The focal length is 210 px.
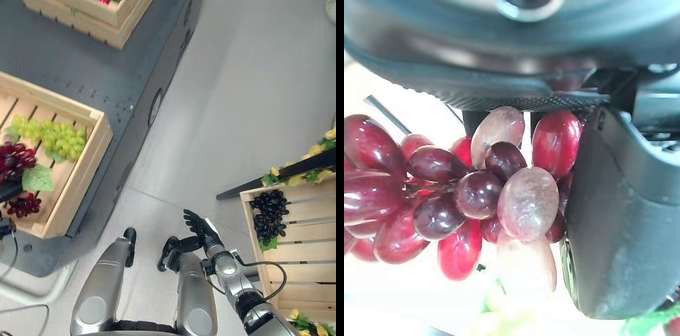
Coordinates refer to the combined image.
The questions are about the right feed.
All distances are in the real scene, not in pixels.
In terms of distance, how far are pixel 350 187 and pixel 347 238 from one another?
27 millimetres

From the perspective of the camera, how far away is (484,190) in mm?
71

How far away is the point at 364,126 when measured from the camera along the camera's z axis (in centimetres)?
7.9

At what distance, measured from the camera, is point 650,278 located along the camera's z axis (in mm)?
58

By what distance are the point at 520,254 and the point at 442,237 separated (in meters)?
0.03

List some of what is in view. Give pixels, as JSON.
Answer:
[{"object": "red grapes", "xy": [458, 196]}]

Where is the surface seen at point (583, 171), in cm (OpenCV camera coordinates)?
(2.2, 0.1, 6.5)

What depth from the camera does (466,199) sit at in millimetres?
70

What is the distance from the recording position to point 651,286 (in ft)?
0.19

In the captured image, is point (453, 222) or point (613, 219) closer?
point (613, 219)

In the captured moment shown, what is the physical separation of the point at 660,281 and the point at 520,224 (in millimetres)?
43

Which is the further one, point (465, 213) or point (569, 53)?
point (465, 213)

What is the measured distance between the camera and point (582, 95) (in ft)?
0.21

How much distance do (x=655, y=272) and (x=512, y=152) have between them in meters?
0.06

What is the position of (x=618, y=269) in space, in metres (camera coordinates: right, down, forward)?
(0.030, 0.028, 0.057)

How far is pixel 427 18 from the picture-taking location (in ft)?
0.13

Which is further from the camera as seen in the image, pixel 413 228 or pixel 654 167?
pixel 413 228

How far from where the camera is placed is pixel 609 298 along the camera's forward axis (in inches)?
2.39
